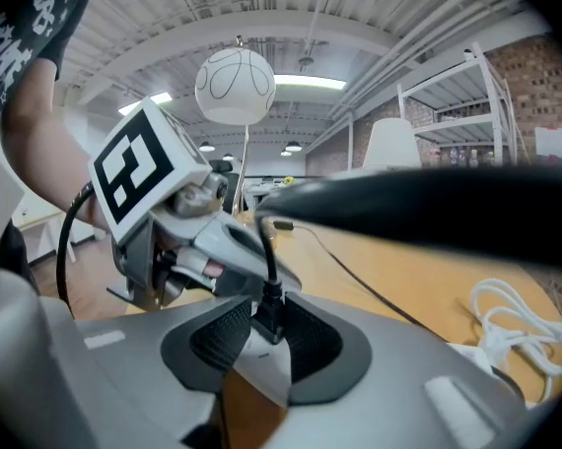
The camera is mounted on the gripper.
Next, the distance between the spot at pixel 387,132 and the spot at pixel 349,142. Report lengths in m. 3.18
whether the spot at pixel 322,101 is farther from the viewer than the spot at pixel 208,123
Answer yes or no. no
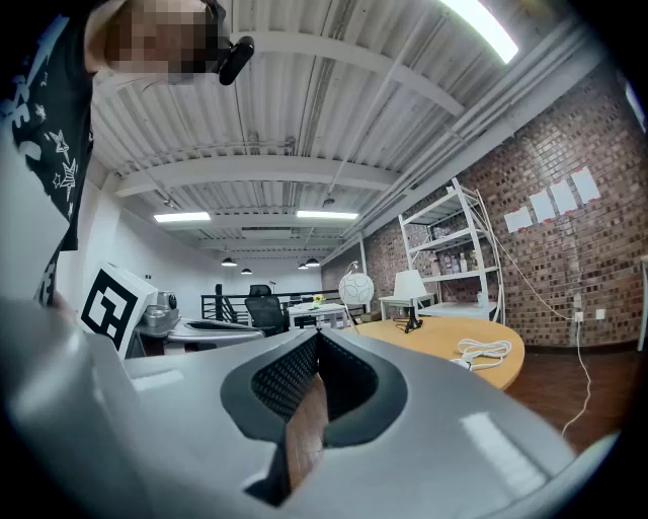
Next, the distance between the spot at pixel 378,286 and the spot at pixel 402,251. Report lengths in m. 1.10
whether the spot at pixel 402,251 is farther from the viewer than the spot at pixel 239,151
Answer yes or no. yes
